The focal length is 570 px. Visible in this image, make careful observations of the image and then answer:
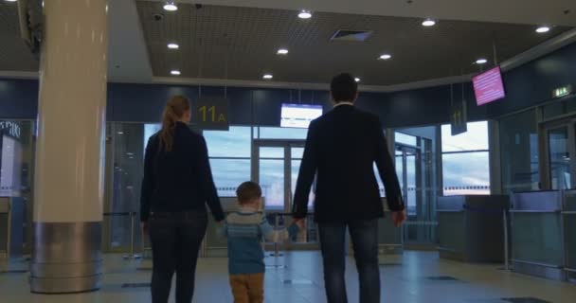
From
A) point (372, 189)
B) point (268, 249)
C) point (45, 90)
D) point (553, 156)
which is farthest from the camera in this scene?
point (268, 249)

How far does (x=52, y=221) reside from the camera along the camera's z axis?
214 inches

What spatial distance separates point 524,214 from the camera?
24.9 ft

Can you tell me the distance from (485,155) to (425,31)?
425 cm

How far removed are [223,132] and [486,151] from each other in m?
5.78

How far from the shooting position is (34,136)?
12125mm

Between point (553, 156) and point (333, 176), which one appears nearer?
point (333, 176)

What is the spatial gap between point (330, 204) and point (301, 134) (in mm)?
10624

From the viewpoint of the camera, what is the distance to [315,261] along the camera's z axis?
929 centimetres

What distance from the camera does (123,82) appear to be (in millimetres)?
12461

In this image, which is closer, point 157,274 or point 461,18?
point 157,274

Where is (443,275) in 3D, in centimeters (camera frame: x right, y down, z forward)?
(197, 157, 721)

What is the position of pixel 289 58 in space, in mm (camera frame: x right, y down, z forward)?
(27, -1767, 10773)

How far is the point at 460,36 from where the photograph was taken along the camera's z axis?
9398 mm

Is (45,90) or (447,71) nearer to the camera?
(45,90)

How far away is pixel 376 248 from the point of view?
2.76 meters

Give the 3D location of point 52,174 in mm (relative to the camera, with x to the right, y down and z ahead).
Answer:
(-2273, 224, 5492)

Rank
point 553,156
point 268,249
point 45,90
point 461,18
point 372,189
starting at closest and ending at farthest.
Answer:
point 372,189 < point 45,90 < point 461,18 < point 553,156 < point 268,249

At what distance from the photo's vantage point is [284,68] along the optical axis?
38.1 feet

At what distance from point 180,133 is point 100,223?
2915 millimetres

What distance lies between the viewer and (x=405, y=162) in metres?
13.6

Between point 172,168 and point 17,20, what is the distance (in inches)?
263

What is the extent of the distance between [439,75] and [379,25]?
154 inches
